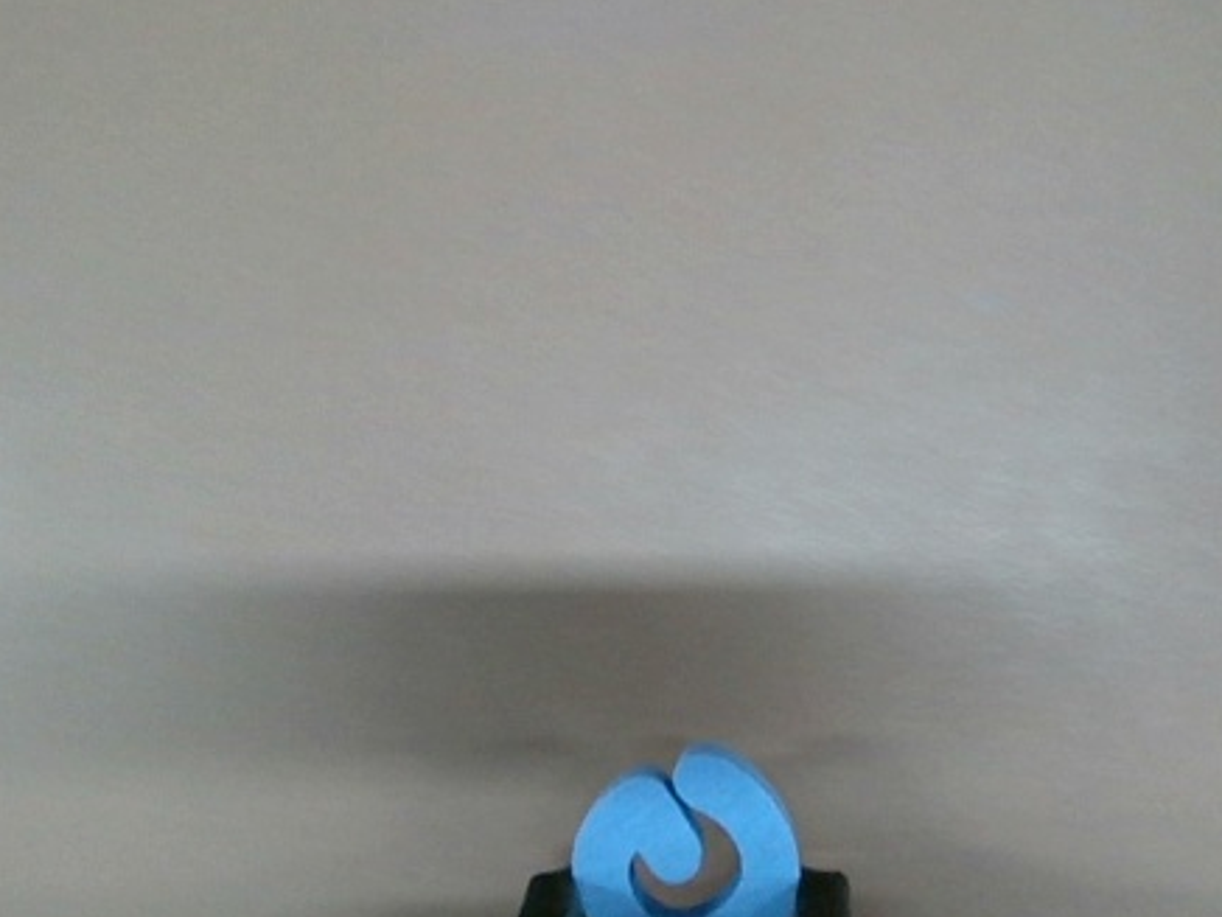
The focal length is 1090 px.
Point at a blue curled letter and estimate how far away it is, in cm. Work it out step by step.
Location: (685, 867)
Edges: (583, 913), (791, 830)
Span in the image = √((791 − 583)² + (913 − 830)²) = 224 px
Physical span ≈ 3.0 cm
Depth = focal length × physical span / span in the image = 1090 × 3.0 / 224 = 14.6 cm
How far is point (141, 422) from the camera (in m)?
0.176
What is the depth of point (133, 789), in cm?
17.2
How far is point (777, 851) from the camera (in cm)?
14.5
